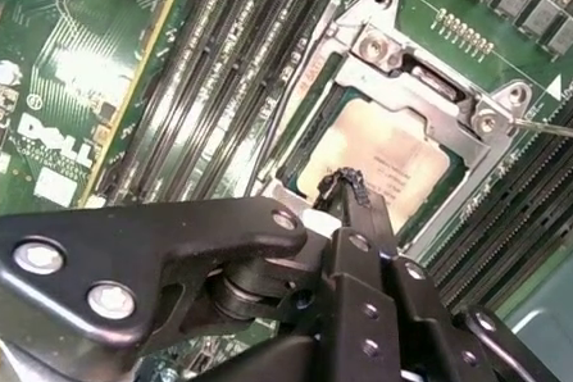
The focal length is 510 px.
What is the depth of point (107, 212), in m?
0.089
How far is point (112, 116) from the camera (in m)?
0.175
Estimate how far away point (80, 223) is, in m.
0.083
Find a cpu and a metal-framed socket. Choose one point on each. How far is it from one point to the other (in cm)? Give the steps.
Cpu: pixel (400, 171), depth: about 17.8 cm
Metal-framed socket: pixel (383, 55), depth: about 16.1 cm
Gap in the image plane: about 3.5 cm
Depth gap = 17.8 - 16.1 = 1.7 cm
Distance = sqrt(gap in the image plane^2 + depth gap^2) = sqrt(3.5^2 + 1.7^2) = 3.9 cm
